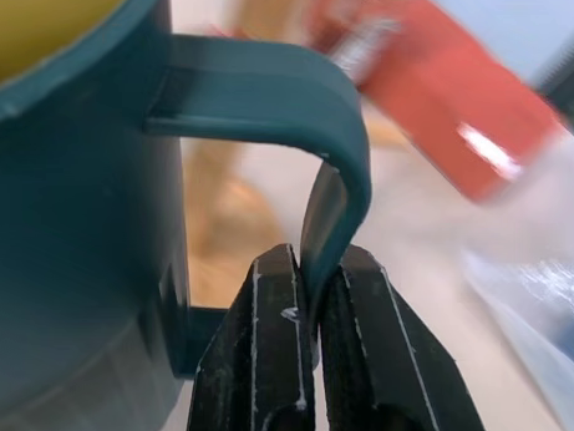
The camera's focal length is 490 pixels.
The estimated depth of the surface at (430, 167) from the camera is 39.7cm.
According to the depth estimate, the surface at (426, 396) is 6.2cm from the camera.
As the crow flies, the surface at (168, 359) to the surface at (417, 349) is 5.4cm.
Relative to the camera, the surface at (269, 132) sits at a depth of 6.0cm.
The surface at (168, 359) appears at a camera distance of 9.9cm.
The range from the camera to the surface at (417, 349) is 6.7cm.
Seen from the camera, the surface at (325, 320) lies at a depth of 7.9cm.
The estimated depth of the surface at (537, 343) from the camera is 30.1cm.
